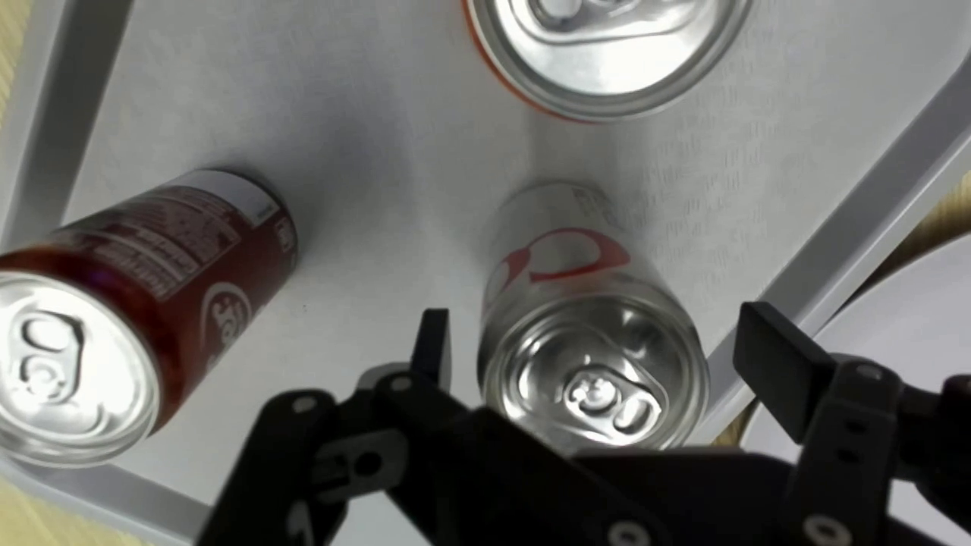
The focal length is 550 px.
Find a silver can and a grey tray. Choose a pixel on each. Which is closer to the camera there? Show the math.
Silver can: pixel (598, 59), depth: about 10.7 cm
Grey tray: pixel (335, 95), depth: about 20.7 cm
Depths: 10.7 < 20.7
Closer to the camera: silver can
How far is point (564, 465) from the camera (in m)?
0.083
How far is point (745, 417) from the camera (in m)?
0.260
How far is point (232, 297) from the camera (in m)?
0.166
